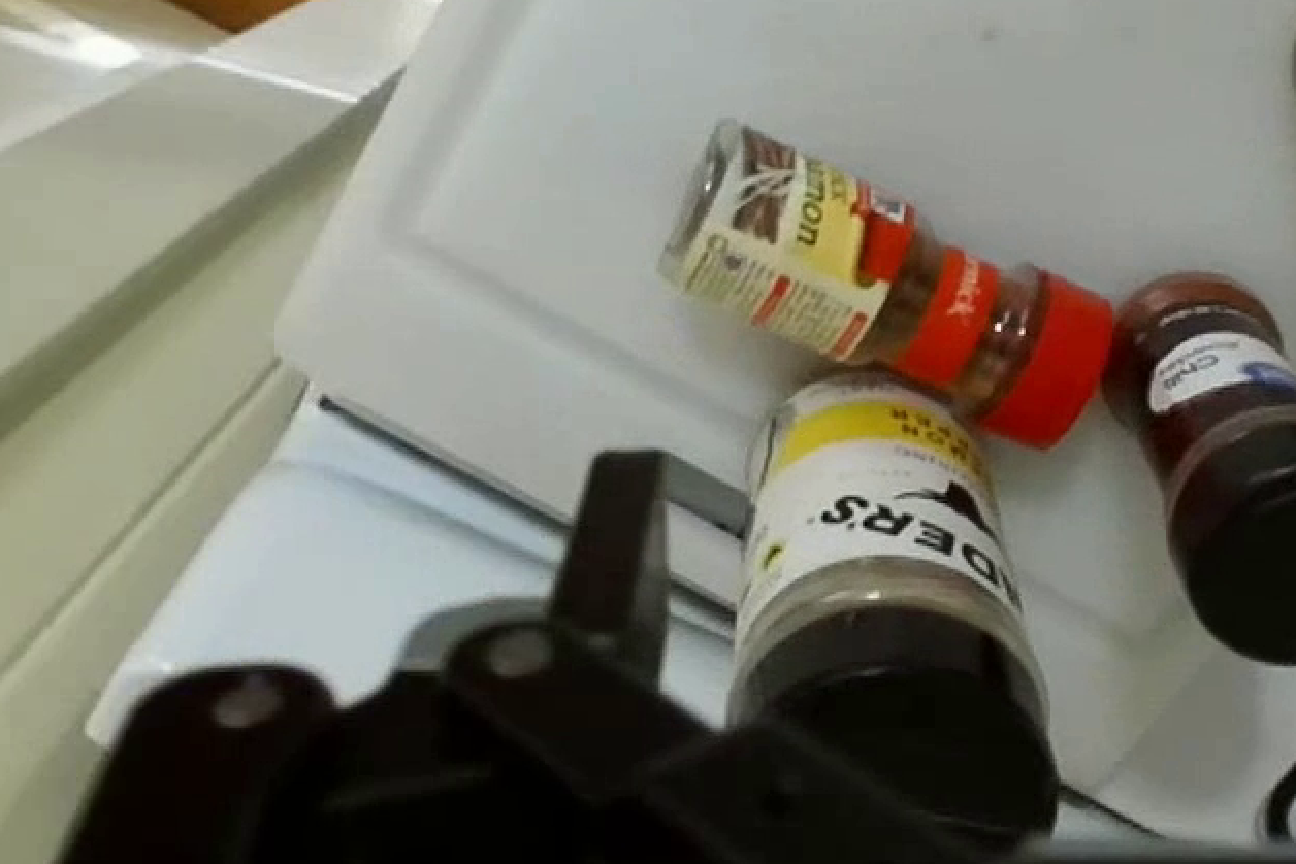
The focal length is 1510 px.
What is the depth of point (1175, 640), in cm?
45.6
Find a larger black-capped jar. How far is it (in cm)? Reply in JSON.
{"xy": [886, 533], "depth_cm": 32.7}
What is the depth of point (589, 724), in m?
0.11
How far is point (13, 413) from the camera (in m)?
0.48
